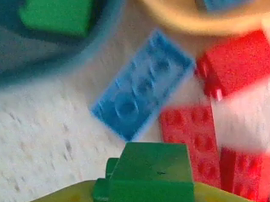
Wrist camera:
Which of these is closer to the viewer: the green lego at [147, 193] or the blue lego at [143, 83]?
the green lego
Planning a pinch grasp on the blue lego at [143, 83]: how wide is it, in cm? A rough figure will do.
~3cm
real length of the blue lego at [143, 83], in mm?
~64mm
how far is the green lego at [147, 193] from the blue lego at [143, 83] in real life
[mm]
~127mm
